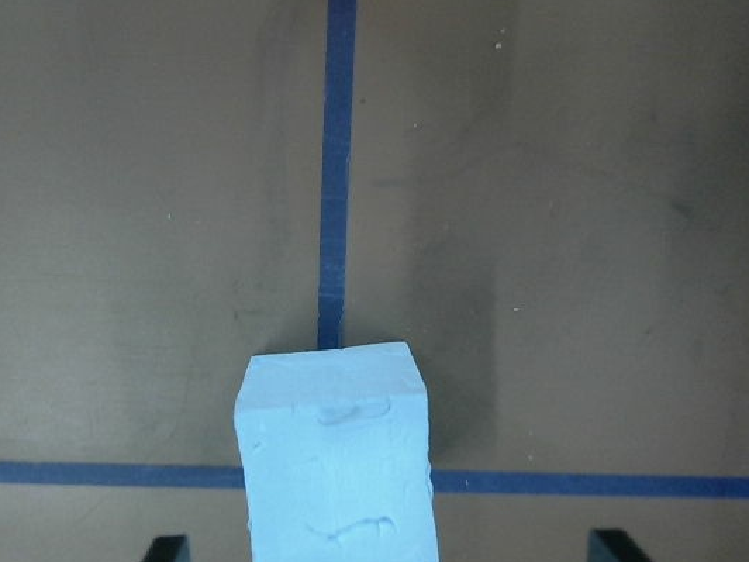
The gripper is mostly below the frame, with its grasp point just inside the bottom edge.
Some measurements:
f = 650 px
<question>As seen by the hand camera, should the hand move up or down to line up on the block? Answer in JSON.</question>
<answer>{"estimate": "up"}</answer>
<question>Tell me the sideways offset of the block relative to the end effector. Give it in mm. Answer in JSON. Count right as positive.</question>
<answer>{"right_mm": -14}</answer>
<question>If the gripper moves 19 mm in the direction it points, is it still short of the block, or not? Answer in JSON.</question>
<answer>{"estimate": true}</answer>
